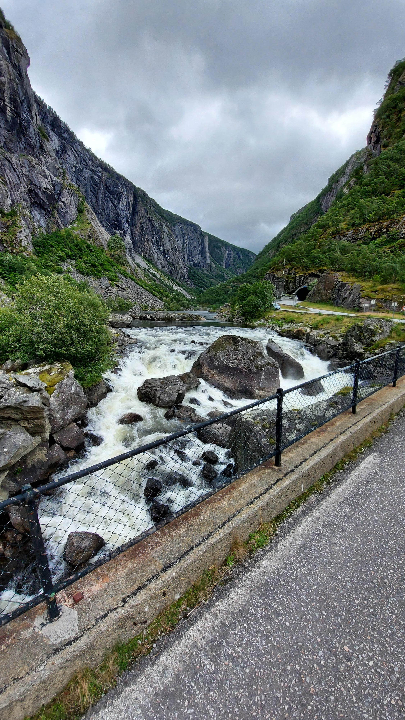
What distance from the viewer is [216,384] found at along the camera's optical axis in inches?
428

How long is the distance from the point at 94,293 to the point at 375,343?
16278 mm

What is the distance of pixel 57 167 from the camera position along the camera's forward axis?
259 feet

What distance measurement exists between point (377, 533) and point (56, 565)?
14.9 feet

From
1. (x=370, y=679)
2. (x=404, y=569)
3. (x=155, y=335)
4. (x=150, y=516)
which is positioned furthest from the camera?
(x=155, y=335)

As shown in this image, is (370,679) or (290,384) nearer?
(370,679)

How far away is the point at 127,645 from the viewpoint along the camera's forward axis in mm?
2064

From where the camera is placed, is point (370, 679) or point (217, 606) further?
point (217, 606)

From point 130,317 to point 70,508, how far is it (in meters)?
33.5

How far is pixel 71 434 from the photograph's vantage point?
6957 mm

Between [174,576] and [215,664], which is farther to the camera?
[174,576]

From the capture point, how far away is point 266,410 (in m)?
7.74

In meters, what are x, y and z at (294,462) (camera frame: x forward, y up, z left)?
(3.87, -1.56, -1.40)

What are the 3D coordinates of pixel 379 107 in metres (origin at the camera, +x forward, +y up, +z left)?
(70.94, 70.36, -49.27)

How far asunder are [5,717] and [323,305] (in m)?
41.8

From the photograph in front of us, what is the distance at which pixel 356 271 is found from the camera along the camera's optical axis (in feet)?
117

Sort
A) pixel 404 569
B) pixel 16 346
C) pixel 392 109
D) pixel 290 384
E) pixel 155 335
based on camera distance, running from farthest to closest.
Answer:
1. pixel 392 109
2. pixel 155 335
3. pixel 290 384
4. pixel 16 346
5. pixel 404 569

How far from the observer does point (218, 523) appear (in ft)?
9.37

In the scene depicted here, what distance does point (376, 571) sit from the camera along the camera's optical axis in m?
2.57

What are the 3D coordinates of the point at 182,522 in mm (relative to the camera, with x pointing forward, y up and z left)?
(2922, -1862, 226)

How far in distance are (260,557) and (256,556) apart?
0.14 ft

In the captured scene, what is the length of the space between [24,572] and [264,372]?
921 cm

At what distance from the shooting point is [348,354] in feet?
54.1
